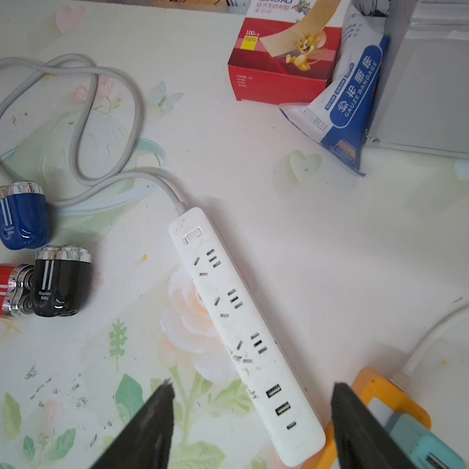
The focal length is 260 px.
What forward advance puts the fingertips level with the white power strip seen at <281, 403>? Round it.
approx. 8 centimeters
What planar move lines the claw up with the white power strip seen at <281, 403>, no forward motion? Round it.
right by 2 centimeters and down by 11 centimeters
